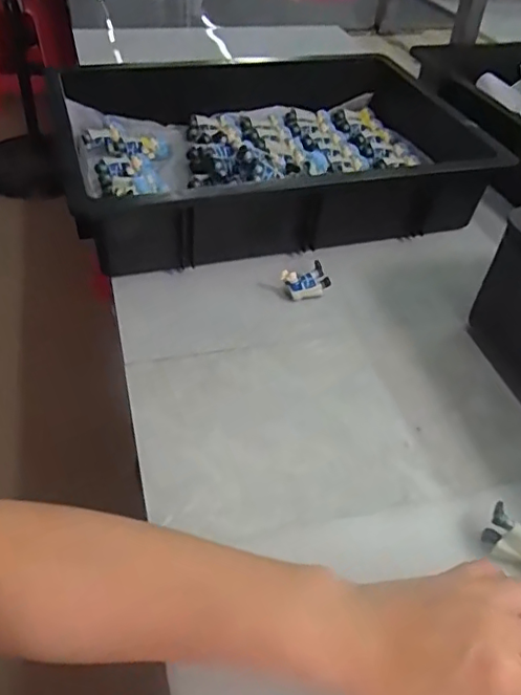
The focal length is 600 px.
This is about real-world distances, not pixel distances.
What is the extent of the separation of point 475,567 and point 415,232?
42.1cm

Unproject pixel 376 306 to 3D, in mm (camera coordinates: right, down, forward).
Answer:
(111, -40, 574)

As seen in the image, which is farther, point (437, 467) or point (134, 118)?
point (134, 118)

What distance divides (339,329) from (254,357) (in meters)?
0.087

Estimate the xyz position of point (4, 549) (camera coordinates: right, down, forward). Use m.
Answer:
(-0.118, 0.093, 0.280)

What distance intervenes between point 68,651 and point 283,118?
2.229 ft

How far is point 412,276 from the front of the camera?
630mm

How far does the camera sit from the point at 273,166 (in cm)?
62.7

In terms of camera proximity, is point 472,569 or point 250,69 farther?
point 250,69

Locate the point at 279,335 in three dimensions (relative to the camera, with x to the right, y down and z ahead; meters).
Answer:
(0.017, -0.011, 0.528)

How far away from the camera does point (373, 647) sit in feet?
0.895

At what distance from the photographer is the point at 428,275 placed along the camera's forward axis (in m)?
0.632

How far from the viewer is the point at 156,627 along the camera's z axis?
28.4 cm

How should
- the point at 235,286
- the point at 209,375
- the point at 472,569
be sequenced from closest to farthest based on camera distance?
1. the point at 472,569
2. the point at 209,375
3. the point at 235,286

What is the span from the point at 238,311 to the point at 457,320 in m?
0.212

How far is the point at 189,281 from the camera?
58.2 centimetres

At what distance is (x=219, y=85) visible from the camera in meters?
0.777

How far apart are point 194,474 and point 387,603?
0.584 feet

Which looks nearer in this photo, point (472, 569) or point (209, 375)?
point (472, 569)

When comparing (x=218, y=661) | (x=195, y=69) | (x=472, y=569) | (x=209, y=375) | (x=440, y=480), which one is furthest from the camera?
(x=195, y=69)

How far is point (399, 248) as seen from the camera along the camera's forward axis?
0.657 meters

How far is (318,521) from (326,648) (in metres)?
0.135

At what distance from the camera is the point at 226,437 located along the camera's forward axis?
45.4cm
